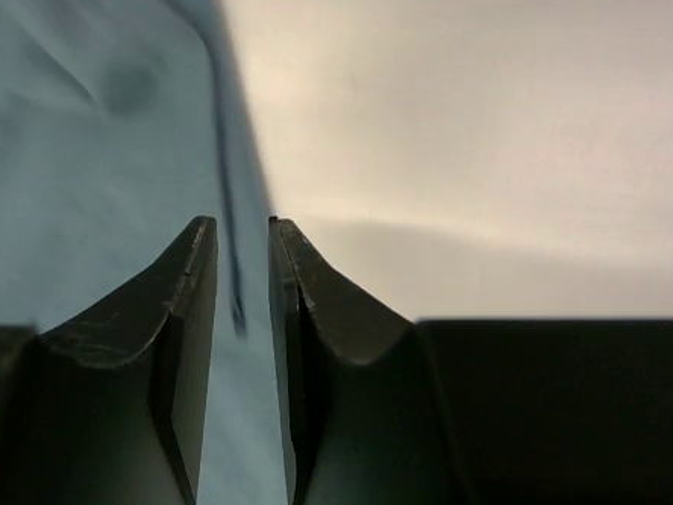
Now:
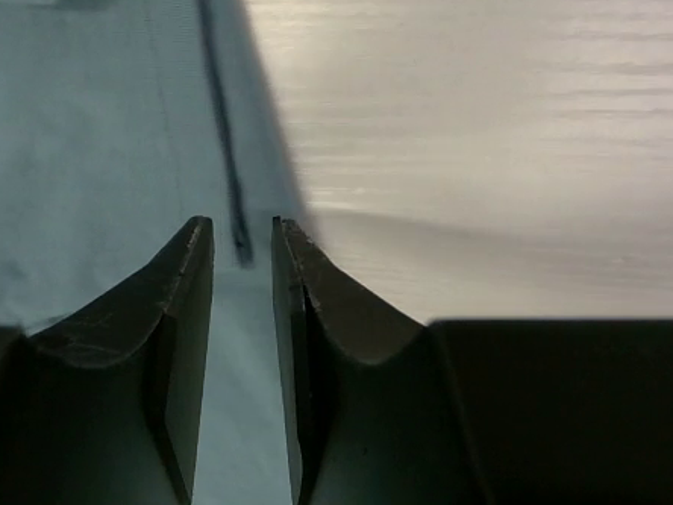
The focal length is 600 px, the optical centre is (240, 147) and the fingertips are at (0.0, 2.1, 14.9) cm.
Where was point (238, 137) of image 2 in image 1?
[240, 228]
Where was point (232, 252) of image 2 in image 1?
[230, 320]
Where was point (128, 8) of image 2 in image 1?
[157, 119]
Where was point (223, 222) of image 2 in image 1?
[224, 295]
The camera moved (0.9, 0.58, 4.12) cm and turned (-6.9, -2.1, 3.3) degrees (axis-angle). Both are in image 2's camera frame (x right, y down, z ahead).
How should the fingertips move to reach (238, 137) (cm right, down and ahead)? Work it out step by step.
Match in image 1: (240, 228)
Lens distortion: small
Without the rotation = (240, 228) rotated by (6.9, 2.1, -3.3) degrees = (264, 155)
Shift in x = 264 - 238 = 26 px
Pixels from centre = 264 - 240 = 24 px
Depth = (focal length * move right - pixels from centre * move ahead) / shift = (600 * 0.9 - 24 * 4.12) / 26 = (540 - 98.88) / 26 = 441.12 / 26 = 17.0 cm
Right of the camera = (x - centre x) * depth / focal length = (238 - 240) * 17.0 / 600 = -0.1 cm
Down from the camera = (y - centre y) * depth / focal length = (137 - 147) * 17.0 / 600 = -0.3 cm
Offset = (right, down, depth) - fingertips = (-0.1, -0.3, 17.0) - (0.0, 2.1, 14.9) = (-0.1, -2.4, 2.1) cm
If I closed now, would that point be between the fingertips? no
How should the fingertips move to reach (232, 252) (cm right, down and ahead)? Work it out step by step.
Match in image 1: (230, 320)
Lens distortion: small
Without the rotation = (230, 320) rotated by (6.9, 2.1, -3.3) degrees = (260, 244)
Shift in x = 260 - 232 = 28 px
Pixels from centre = 260 - 240 = 20 px
Depth = (focal length * move right - pixels from centre * move ahead) / shift = (600 * 0.9 - 20 * 4.12) / 28 = (540 - 82.4) / 28 = 457.6 / 28 = 16.3 cm
Right of the camera = (x - centre x) * depth / focal length = (232 - 240) * 16.3 / 600 = -0.2 cm
Down from the camera = (y - centre y) * depth / focal length = (252 - 147) * 16.3 / 600 = 2.9 cm
Offset = (right, down, depth) - fingertips = (-0.2, 2.9, 16.3) - (0.0, 2.1, 14.9) = (-0.2, 0.8, 1.4) cm
If I closed now, would that point be between the fingertips? maybe
